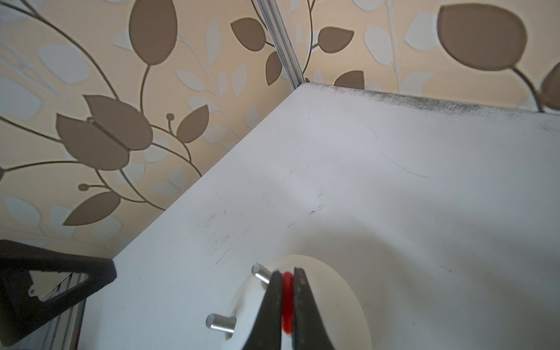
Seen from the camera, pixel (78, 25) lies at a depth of 35.0 cm.
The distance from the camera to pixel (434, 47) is 30.8 cm.
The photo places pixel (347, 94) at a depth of 44.9 cm.
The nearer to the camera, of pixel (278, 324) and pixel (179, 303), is pixel (278, 324).
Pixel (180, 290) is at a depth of 32.1 cm.
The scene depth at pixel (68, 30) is 34.6 cm.
